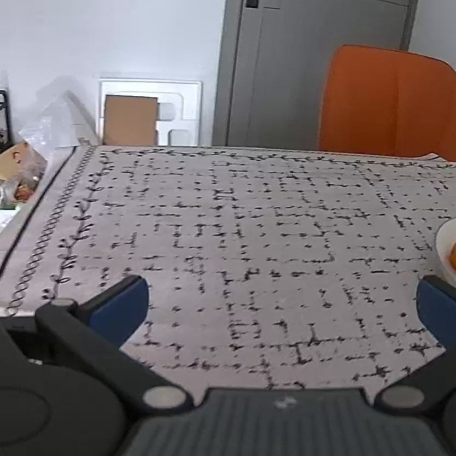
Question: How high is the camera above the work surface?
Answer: 0.248 metres.

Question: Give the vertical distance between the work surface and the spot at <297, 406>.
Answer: 0.192 metres.

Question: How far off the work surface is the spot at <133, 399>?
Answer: 0.187 metres.

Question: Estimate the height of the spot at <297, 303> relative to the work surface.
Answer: 0.000 metres.

